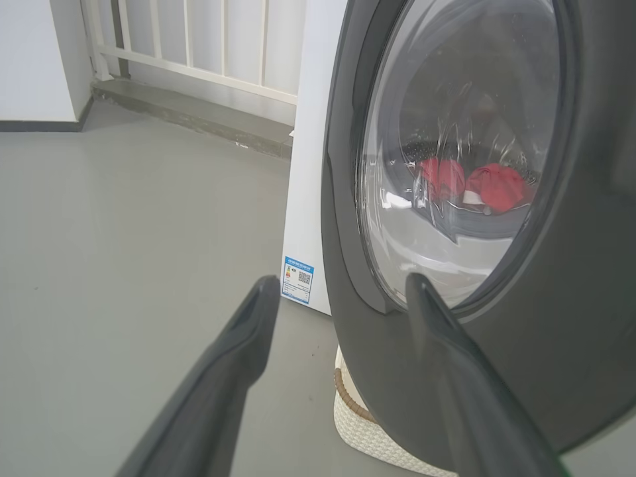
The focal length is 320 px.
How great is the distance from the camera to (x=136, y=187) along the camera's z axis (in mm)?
1143

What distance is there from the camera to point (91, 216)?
0.967m

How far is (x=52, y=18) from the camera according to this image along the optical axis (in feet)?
4.027

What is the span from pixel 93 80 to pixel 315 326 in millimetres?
1846

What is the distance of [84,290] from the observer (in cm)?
73.1

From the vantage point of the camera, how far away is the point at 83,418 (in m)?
0.508

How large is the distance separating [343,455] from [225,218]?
760 millimetres

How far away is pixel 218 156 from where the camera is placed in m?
1.465

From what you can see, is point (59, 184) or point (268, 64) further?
point (268, 64)

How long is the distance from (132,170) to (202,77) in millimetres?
711

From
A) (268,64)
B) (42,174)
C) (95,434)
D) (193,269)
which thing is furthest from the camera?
(268,64)

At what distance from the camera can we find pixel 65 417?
506mm

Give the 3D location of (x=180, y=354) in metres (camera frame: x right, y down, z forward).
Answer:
(-0.267, 0.226, 0.630)

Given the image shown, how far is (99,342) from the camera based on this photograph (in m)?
0.626

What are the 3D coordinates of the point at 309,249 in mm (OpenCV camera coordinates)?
(-19, 25, 657)

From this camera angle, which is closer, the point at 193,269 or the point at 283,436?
the point at 283,436

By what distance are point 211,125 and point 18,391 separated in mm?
1315

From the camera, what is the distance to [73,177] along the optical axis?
114.4 cm

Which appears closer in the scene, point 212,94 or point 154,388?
point 154,388

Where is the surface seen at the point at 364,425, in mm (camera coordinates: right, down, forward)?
(65, 264, 433)

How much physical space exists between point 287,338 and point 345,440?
0.240m

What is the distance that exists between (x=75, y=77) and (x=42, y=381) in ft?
4.684

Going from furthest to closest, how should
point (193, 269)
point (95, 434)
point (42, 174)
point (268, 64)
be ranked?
point (268, 64)
point (42, 174)
point (193, 269)
point (95, 434)
